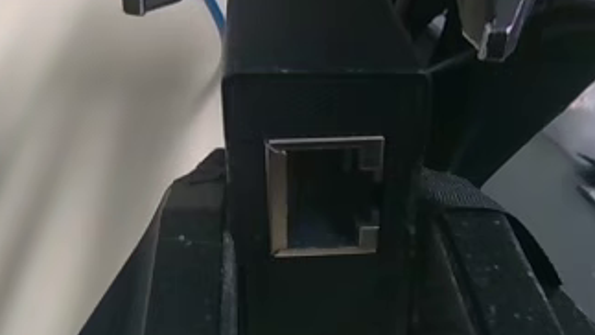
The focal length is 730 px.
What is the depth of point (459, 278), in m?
0.069
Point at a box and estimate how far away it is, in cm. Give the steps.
Location: (323, 190)
Edges: (227, 206), (413, 206)
Apparent span = 413 − 227 = 186 px
True span ≈ 1.9 cm
Depth = focal length × true span / apparent span = 730 × 1.9 / 186 = 7.5 cm
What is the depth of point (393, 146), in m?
0.073
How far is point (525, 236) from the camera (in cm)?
7.6
